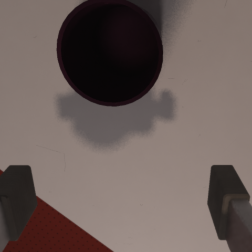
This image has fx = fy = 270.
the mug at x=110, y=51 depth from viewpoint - 275 mm
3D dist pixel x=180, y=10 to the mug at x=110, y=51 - 79 mm
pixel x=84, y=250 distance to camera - 1489 mm
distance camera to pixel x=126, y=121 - 305 mm
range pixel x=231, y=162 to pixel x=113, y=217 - 166 mm
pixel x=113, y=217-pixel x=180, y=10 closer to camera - pixel x=180, y=10
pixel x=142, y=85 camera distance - 214 mm
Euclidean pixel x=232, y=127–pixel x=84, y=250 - 1410 mm
